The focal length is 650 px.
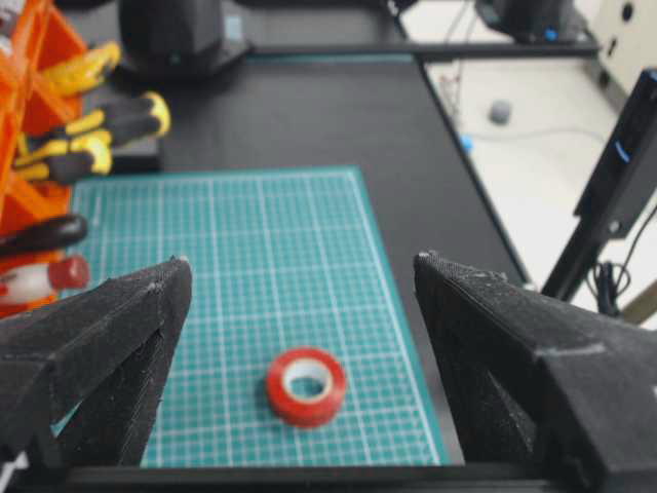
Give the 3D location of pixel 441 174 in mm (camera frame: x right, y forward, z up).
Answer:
(142, 736, 77)

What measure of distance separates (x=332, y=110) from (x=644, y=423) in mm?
739

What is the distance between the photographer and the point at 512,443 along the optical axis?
0.125 metres

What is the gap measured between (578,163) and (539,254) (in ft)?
1.527

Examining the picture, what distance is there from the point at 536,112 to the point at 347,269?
1.835 metres

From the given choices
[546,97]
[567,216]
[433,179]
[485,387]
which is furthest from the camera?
[546,97]

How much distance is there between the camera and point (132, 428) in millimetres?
127

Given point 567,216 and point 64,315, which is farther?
point 567,216

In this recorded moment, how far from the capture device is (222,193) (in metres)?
0.681

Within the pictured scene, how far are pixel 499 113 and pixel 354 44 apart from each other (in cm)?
141.3

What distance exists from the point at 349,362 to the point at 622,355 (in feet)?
1.513

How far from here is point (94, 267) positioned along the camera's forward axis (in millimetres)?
595

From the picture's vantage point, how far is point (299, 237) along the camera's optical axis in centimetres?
64.5

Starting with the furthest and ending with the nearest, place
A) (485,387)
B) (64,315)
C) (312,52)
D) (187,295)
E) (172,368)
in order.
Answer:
(312,52) → (172,368) → (187,295) → (485,387) → (64,315)

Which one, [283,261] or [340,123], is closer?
[283,261]

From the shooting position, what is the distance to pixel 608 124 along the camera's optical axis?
7.275ft

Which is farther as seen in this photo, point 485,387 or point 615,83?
point 615,83

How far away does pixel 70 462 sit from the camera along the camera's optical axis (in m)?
0.121

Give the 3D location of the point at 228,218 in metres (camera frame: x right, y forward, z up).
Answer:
(-0.088, 0.656, 0.024)

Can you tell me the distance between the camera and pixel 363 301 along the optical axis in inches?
23.44

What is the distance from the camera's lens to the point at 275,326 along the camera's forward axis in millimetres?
568

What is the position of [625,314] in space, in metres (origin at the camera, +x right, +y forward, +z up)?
(0.352, 0.741, -0.082)

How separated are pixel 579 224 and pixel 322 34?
0.538 metres
